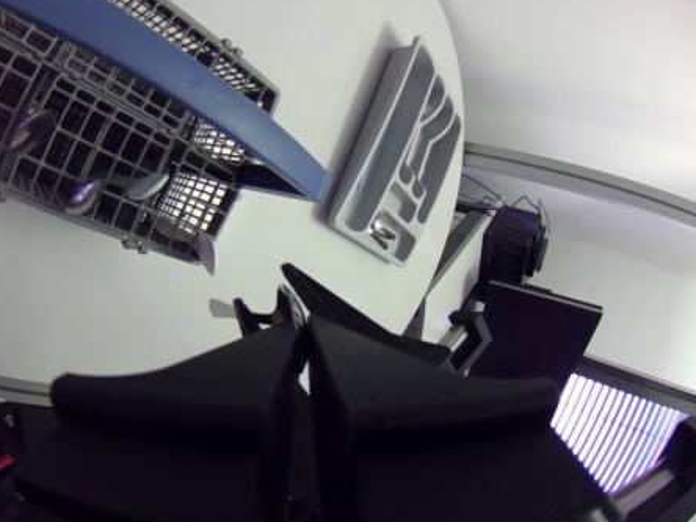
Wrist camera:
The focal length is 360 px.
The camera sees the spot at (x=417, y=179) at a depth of 0.685 m.
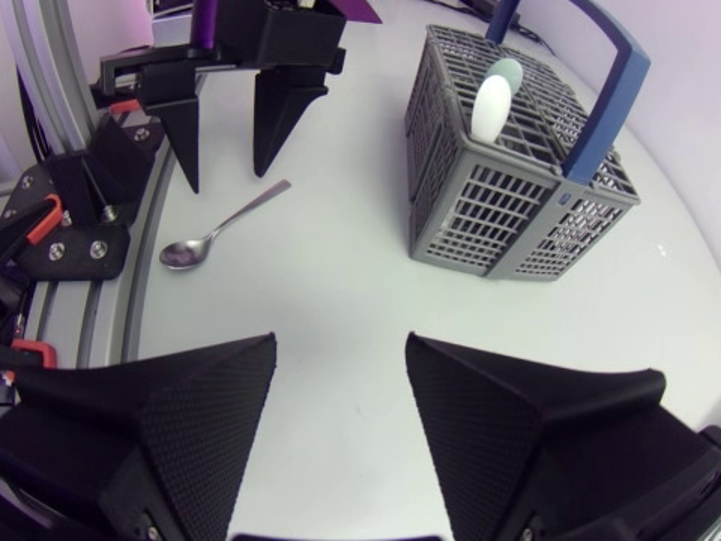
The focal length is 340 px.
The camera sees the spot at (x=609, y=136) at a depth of 0.143 m.
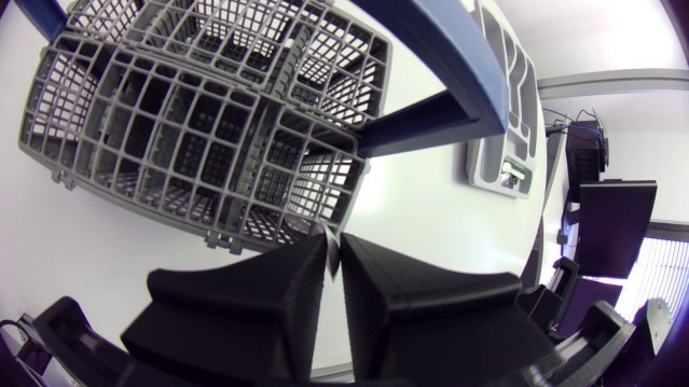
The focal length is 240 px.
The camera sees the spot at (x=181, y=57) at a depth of 0.083 m.
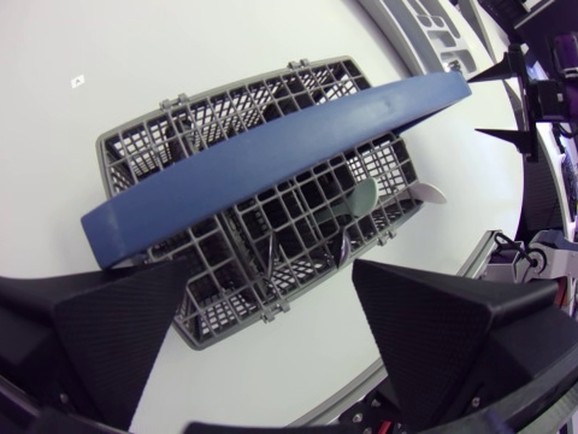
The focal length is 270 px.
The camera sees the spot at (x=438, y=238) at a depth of 0.387 m.
